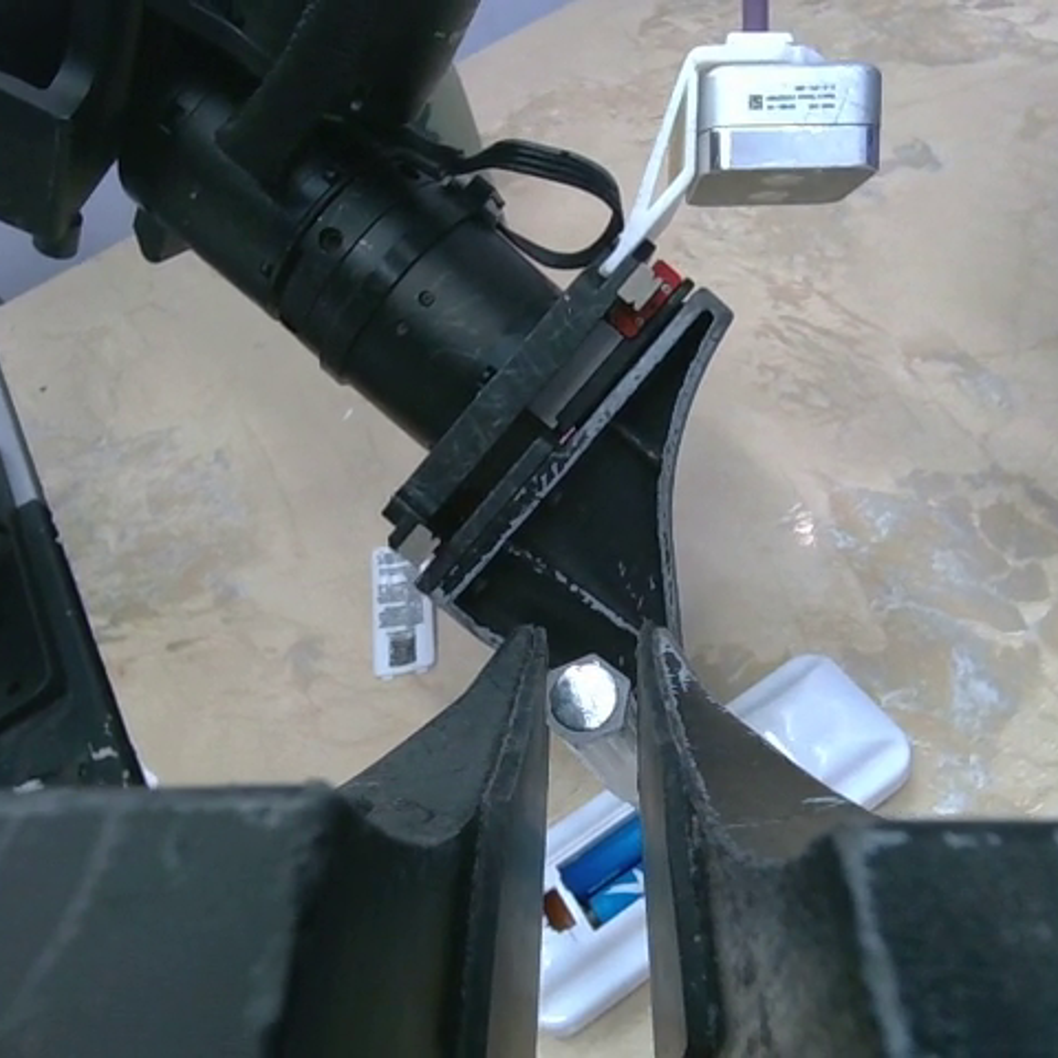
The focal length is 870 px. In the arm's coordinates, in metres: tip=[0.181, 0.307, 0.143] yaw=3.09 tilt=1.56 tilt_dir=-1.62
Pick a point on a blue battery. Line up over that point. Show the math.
Blue battery: at (616, 854)
Where the gripper would land: (701, 889)
Error right in the image ≈ -0.021 m
Error up in the image ≈ 0.006 m
Image right, in the arm's axes = (cos(yaw), sin(yaw)) = (cos(3.09), sin(3.09)) = (-0.999, 0.052)
Image up, in the arm's axes = (-sin(yaw), cos(yaw)) = (-0.052, -0.999)
Move = error right × image right + error up × image up = -0.021 × (-0.999, 0.052) + 0.006 × (-0.052, -0.999) = (0.021, -0.007) m
New position = tip + move = (0.181, 0.307) + (0.021, -0.007) = (0.202, 0.300) m
Distance to move = √(0.021² + (-0.007)²) = 0.022 m
Already lined up (within 0.02 m)? 0.022 ≥ 0.02, so no
